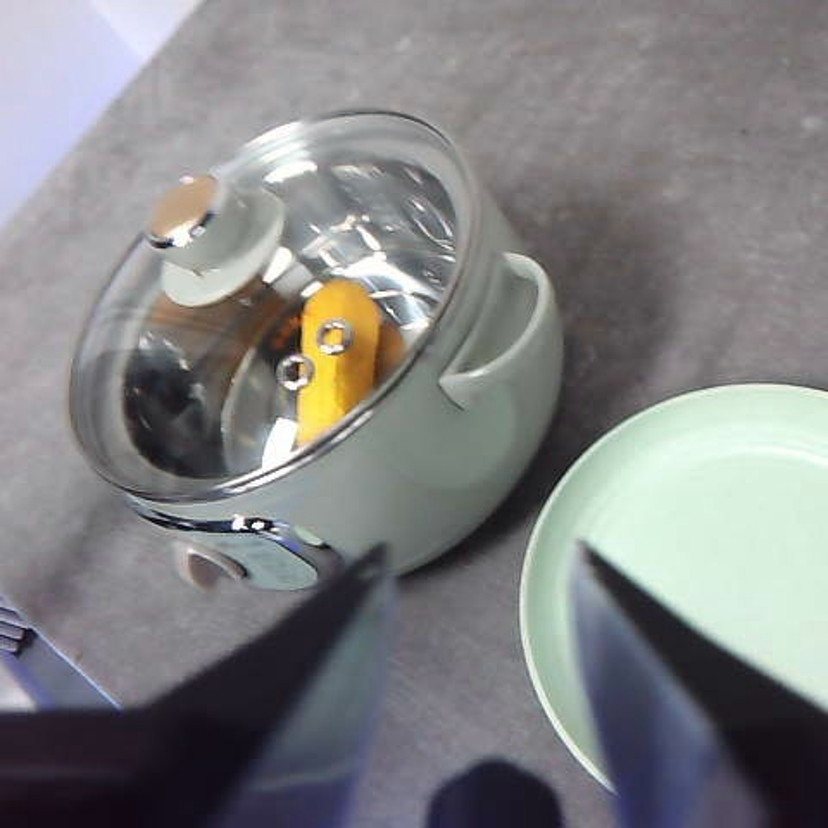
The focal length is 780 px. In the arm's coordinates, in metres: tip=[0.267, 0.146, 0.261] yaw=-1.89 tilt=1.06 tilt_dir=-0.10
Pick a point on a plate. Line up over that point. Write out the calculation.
Plate: pixel (771, 571)
Spot straight below the gripper: (695, 820)
Gap right in the picture ≈ 0.052 m
Gap up in the picture ≈ 0.097 m
Picture right, in the arm's axes = (cos(yaw), sin(yaw)) = (cos(-1.89), sin(-1.89)) = (-0.314, -0.949)
Picture up, in the arm's axes = (-sin(yaw), cos(yaw)) = (0.949, -0.314)
Move = gap right × picture right + gap up × picture up = 0.052 × (-0.314, -0.949) + 0.097 × (0.949, -0.314) = (0.076, -0.080) m
Goal = tip + move = (0.267, 0.146) + (0.076, -0.080) = (0.343, 0.066) m
Length of the move = √(0.076² + (-0.080)²) = 0.110 m
Lined up to begin with (within 0.02 m)? 0.110 ≥ 0.02, so no
